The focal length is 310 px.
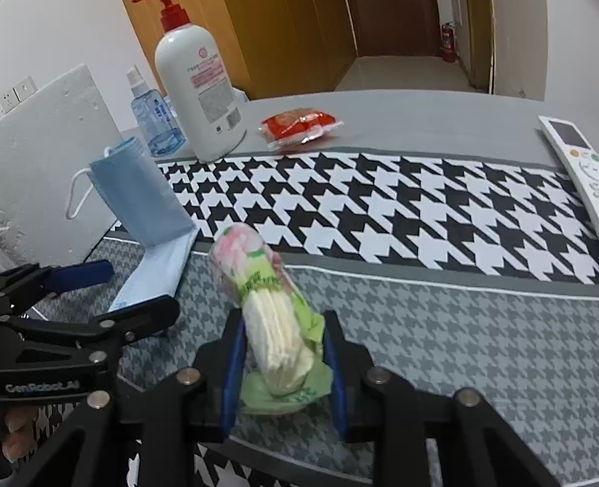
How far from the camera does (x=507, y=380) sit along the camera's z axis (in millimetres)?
107

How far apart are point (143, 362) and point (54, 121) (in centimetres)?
22.0

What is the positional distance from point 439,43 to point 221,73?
3575 millimetres

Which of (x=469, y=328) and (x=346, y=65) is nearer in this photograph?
(x=469, y=328)

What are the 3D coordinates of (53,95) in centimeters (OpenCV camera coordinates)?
(-21.6, -13.2, 18.0)

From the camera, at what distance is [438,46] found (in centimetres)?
267.2

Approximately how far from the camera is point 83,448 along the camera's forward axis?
1.64 inches

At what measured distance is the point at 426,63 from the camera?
2.61 m

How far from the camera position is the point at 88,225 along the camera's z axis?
9.55 inches

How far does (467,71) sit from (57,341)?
3.08 metres

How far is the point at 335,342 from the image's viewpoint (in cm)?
9.3

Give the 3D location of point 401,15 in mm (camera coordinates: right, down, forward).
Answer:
(1185, -2518, 2555)

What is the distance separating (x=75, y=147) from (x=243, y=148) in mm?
175

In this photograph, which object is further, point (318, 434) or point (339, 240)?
point (339, 240)

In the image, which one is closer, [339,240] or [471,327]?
[471,327]

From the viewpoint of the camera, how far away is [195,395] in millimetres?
70

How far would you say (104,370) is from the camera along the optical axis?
0.09 meters

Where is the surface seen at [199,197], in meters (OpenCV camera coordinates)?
(-0.090, -0.041, 0.264)

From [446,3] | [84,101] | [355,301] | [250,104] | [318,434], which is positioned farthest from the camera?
[446,3]

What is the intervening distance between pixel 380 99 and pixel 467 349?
30.3 centimetres

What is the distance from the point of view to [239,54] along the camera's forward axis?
46.19 inches

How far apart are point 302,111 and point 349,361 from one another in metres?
0.27

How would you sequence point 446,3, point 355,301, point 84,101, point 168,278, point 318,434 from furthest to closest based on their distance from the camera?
1. point 446,3
2. point 84,101
3. point 168,278
4. point 355,301
5. point 318,434
